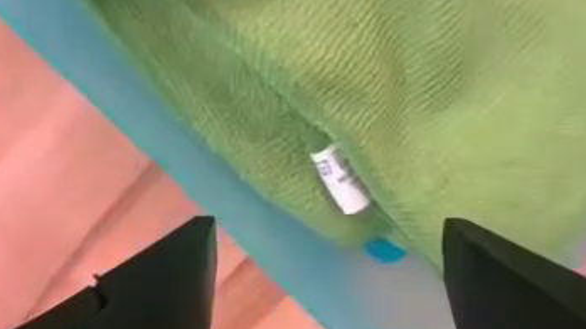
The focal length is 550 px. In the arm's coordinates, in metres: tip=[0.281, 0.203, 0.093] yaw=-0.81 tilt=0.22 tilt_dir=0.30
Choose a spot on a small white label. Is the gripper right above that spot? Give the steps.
Small white label: pixel (339, 179)
Spot straight below the gripper: (302, 192)
Error right in the image ~ 0.010 m
Error up in the image ~ 0.004 m
Image right, in the arm's axes = (cos(yaw), sin(yaw)) = (cos(-0.81), sin(-0.81)) = (0.689, -0.724)
Image up, in the arm's axes = (-sin(yaw), cos(yaw)) = (0.724, 0.689)
Move = error right * image right + error up * image up = 0.010 * (0.689, -0.724) + 0.004 * (0.724, 0.689) = (0.010, -0.004) m
Target = tip + move = (0.281, 0.203) + (0.010, -0.004) = (0.291, 0.199) m
Distance to move = sqrt(0.010**2 + (-0.004)**2) = 0.011 m
Lined up (within 0.02 m)? 0.011 < 0.02, so yes
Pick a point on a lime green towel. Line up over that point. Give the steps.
Lime green towel: pixel (411, 58)
Spot straight below the gripper: (302, 192)
Error right in the image ~ 0.030 m
Error up in the image ~ 0.037 m
Image right, in the arm's axes = (cos(yaw), sin(yaw)) = (cos(-0.81), sin(-0.81)) = (0.689, -0.724)
Image up, in the arm's axes = (-sin(yaw), cos(yaw)) = (0.724, 0.689)
Move = error right * image right + error up * image up = 0.030 * (0.689, -0.724) + 0.037 * (0.724, 0.689) = (0.047, 0.004) m
Target = tip + move = (0.281, 0.203) + (0.047, 0.004) = (0.328, 0.207) m
Distance to move = sqrt(0.047**2 + 0.004**2) = 0.047 m
Lined up already (within 0.02 m)? 0.047 >= 0.02, so no
